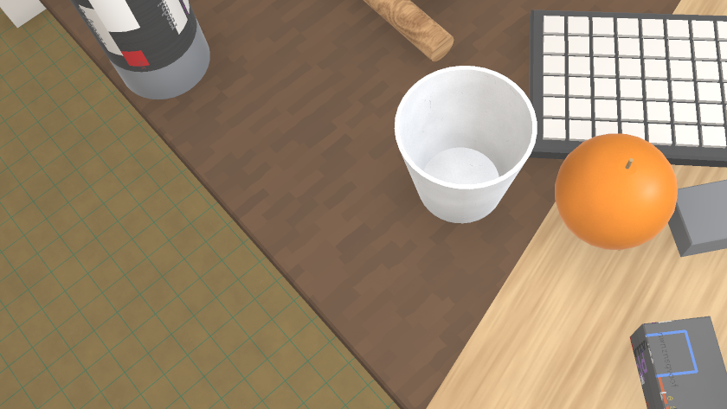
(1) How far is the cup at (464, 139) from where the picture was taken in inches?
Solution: 22.4 in
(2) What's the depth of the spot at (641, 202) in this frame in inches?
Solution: 18.8 in
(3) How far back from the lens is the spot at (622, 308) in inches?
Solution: 20.5 in
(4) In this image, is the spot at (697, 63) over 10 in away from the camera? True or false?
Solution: true
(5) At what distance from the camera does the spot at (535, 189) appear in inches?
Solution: 22.2 in
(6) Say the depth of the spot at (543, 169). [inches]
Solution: 22.4 in
